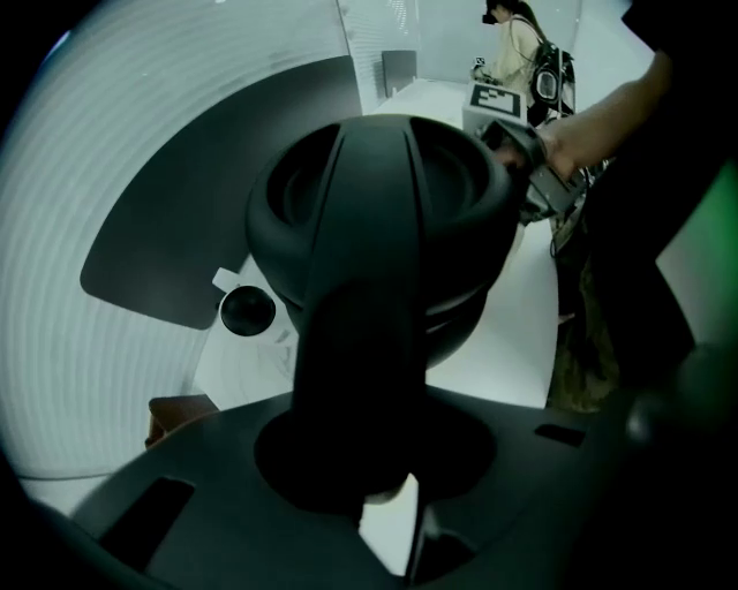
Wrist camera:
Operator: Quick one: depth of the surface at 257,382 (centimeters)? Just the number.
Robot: 24.5
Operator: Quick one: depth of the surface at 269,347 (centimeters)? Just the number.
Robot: 26.1
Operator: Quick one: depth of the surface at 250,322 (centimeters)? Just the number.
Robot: 18.1
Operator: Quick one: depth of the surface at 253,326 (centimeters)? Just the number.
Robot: 18.2
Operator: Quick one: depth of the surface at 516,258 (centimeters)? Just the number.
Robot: 25.8
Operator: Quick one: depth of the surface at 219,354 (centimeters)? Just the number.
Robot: 26.7
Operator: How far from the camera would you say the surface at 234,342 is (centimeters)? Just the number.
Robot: 27.0
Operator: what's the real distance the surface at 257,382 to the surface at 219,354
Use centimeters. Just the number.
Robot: 11.0
